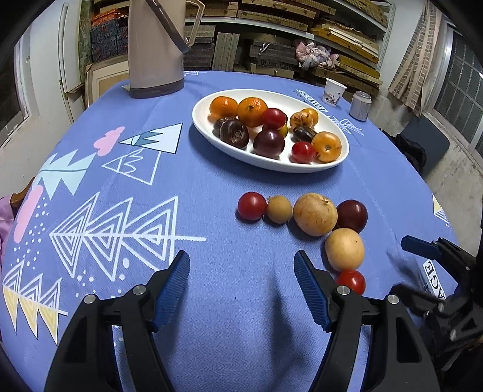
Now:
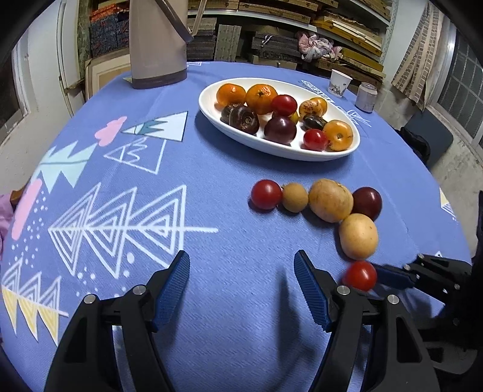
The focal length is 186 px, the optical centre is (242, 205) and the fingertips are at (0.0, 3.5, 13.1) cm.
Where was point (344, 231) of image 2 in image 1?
[329, 245]
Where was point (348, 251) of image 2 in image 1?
[334, 264]
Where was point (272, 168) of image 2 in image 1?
[259, 180]
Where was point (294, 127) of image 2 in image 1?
[282, 140]
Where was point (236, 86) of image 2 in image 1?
[228, 98]
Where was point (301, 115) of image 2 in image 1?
[292, 126]
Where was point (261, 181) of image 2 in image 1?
[247, 193]
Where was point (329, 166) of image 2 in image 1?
[317, 177]
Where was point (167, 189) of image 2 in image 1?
[161, 200]
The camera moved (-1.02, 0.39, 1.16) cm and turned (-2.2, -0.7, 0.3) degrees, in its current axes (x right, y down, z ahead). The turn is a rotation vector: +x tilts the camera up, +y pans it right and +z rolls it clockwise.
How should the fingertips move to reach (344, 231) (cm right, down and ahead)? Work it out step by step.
In image 1: (329, 245)
Lens distortion: too large to triangulate
Depth by eye ~ 14.9 cm
Right of the camera ~ 9.2 cm
Down from the camera ~ 2.4 cm
Offset = (right, down, depth) - fingertips = (9.2, 2.4, 14.9) - (0.0, 3.5, 13.1) = (9.2, -1.1, 1.8) cm
Between the fingers? no
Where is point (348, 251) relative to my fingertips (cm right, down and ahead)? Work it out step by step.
In image 1: (334, 264)
Lens distortion: too large to triangulate
Depth by eye ~ 14.3 cm
Right of the camera ~ 9.5 cm
Down from the camera ~ 4.1 cm
Offset = (right, down, depth) - fingertips = (9.5, 4.1, 14.3) - (0.0, 3.5, 13.1) = (9.5, 0.6, 1.2) cm
Between the fingers? no
